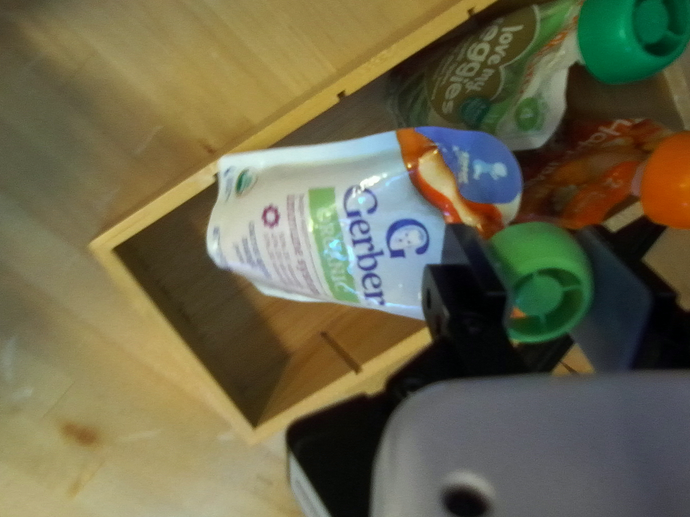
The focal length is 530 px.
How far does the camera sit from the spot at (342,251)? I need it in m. 0.18 m
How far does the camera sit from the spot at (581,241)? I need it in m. 0.16 m
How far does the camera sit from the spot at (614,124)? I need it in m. 0.24 m
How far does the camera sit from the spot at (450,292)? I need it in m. 0.14 m
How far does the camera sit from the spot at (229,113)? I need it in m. 0.29 m
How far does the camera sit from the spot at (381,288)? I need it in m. 0.18 m
